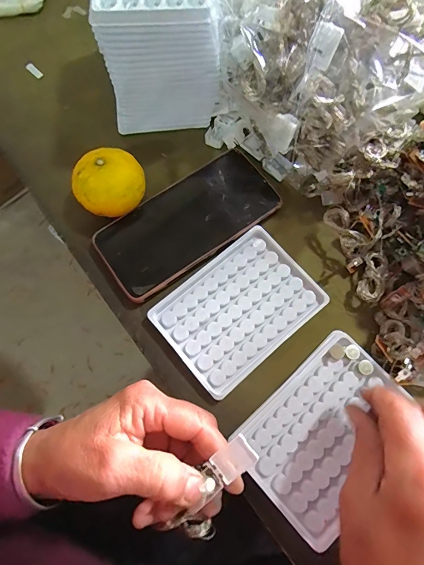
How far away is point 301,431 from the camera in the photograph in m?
0.274

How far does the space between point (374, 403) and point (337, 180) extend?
185 millimetres

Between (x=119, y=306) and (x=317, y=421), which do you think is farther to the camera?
(x=119, y=306)

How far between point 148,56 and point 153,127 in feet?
0.263

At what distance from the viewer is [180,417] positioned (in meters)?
0.237

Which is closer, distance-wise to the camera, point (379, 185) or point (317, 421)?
point (317, 421)

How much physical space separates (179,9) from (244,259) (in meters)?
0.193

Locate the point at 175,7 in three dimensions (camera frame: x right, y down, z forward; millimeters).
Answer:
(-26, -194, 251)

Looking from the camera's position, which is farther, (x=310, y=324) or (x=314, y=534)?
(x=310, y=324)

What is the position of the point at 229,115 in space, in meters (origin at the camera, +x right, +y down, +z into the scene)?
(0.018, -0.171, 0.364)

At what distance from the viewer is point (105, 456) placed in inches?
8.17

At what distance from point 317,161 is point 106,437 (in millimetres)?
280

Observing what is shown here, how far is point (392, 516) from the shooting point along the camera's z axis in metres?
0.168

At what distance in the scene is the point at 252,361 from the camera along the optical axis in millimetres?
297

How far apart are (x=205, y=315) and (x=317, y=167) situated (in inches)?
6.60

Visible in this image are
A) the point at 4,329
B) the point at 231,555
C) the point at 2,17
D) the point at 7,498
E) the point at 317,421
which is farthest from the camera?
the point at 4,329

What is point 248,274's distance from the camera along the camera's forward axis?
0.318m

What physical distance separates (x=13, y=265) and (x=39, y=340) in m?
0.271

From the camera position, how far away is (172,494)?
20.9cm

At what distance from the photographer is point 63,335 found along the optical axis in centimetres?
103.0

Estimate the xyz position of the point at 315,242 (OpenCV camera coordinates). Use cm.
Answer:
(9.7, -3.7, 33.3)

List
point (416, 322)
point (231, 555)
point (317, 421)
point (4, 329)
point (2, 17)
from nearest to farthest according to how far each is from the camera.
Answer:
1. point (317, 421)
2. point (416, 322)
3. point (231, 555)
4. point (2, 17)
5. point (4, 329)

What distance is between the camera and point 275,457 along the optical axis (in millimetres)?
268
